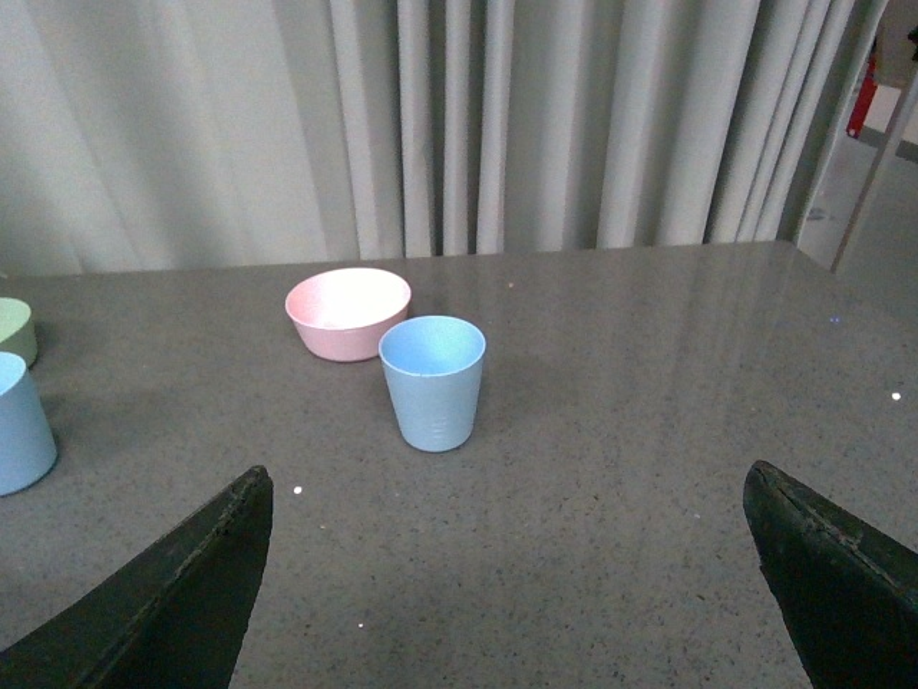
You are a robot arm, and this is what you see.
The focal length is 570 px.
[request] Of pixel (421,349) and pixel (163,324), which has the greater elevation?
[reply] pixel (421,349)
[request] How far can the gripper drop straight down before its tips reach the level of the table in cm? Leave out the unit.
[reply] 22.8
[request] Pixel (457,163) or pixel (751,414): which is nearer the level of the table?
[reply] pixel (751,414)
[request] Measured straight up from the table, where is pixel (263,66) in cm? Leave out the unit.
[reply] 22.5
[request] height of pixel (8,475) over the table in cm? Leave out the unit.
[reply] 1.7
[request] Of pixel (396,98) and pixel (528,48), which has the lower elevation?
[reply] pixel (396,98)
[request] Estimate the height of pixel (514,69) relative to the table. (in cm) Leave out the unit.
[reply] 21.5
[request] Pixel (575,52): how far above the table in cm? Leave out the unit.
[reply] 23.1
